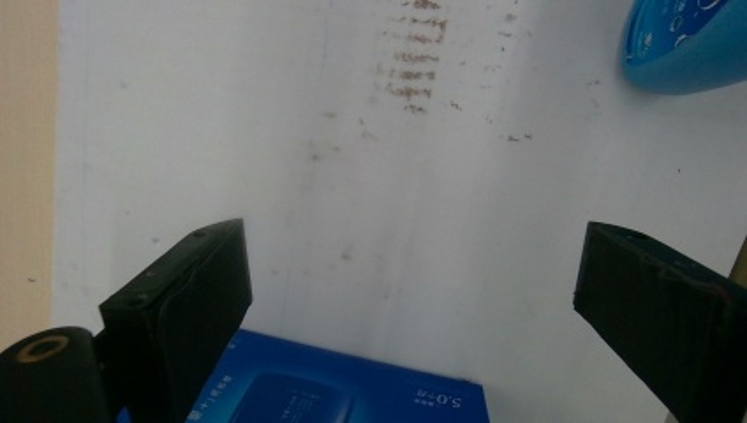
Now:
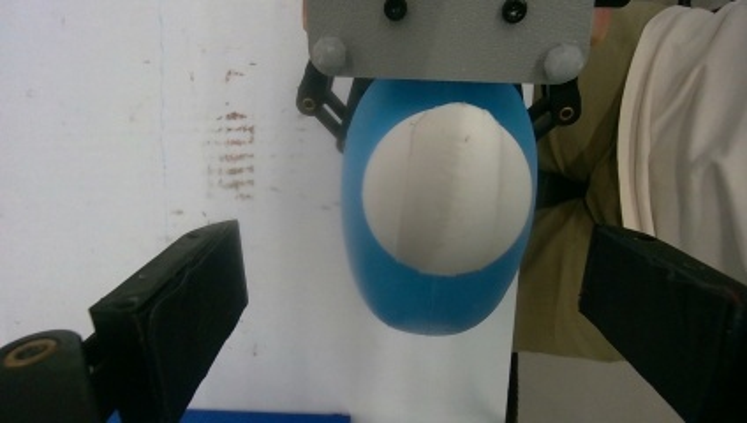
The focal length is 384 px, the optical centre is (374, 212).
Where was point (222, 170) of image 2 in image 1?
[395, 71]
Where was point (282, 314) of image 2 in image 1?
[429, 258]
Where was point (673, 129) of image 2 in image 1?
out of view
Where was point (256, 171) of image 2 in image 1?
[437, 80]
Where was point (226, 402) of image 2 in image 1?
[341, 344]
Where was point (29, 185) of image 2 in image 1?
[161, 55]
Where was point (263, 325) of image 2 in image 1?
[403, 266]
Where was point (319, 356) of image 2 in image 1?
[462, 315]
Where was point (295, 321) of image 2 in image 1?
[442, 269]
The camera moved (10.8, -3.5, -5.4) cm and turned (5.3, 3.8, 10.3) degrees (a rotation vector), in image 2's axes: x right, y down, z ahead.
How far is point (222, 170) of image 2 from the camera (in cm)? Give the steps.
Match in image 1: (395, 71)
Lens distortion: small
Corrected for the turn = (395, 71) rotated by (-5.3, -3.8, -10.3) degrees = (348, 111)
Parallax in x = 348 - 222 = 126 px
Pixels from centre = 348 - 374 = -26 px
Depth = (focal length * move right - pixels from centre * move ahead) / parallax = (384 * 10.8 - (-26) * (-5.4)) / 126 = (4147.2 - 140.4) / 126 = 4006.8 / 126 = 31.8 cm
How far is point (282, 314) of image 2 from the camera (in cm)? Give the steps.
Match in image 1: (429, 258)
Lens distortion: small
Corrected for the turn = (429, 258) rotated by (-5.3, -3.8, -10.3) degrees = (414, 285)
Parallax in x = 414 - 282 = 132 px
Pixels from centre = 414 - 374 = 40 px
Depth = (focal length * move right - pixels from centre * move ahead) / parallax = (384 * 10.8 - 40 * (-5.4)) / 132 = (4147.2 - (-216)) / 132 = 4363.2 / 132 = 33.1 cm
